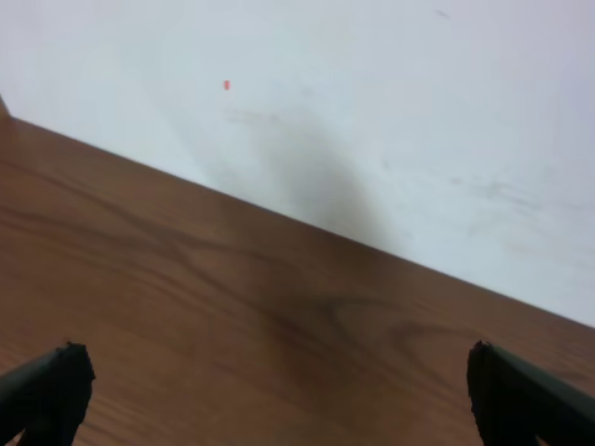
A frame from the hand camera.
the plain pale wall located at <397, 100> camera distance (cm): 35
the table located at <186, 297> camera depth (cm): 44
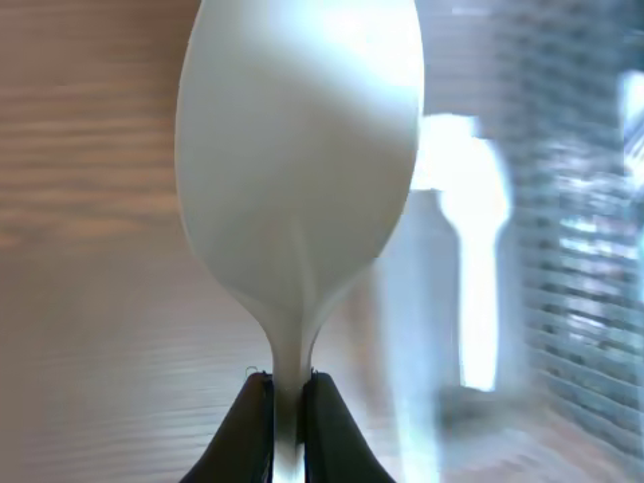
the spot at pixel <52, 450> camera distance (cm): 26
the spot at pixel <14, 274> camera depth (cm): 25
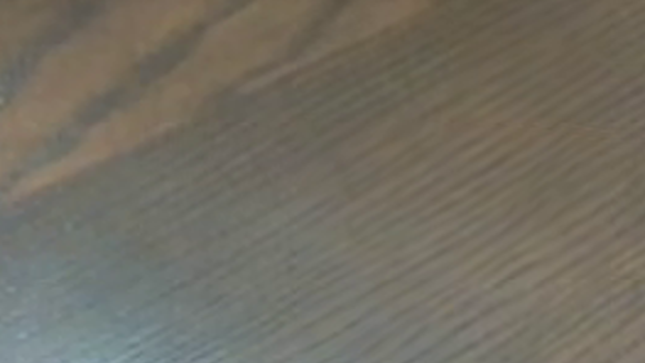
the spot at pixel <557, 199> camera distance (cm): 26
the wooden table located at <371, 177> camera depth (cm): 25
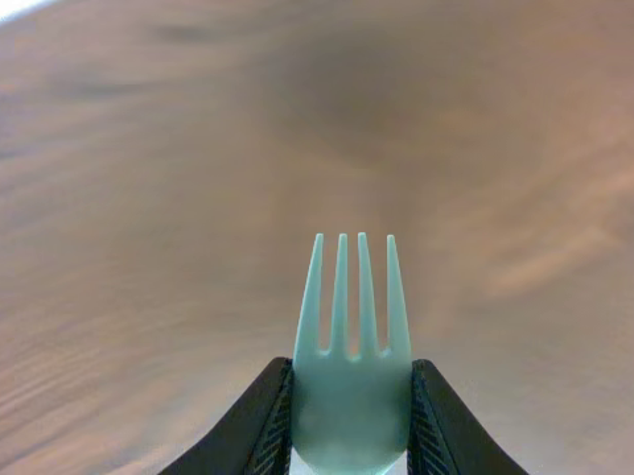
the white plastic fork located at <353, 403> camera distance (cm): 9
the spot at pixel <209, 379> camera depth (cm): 28
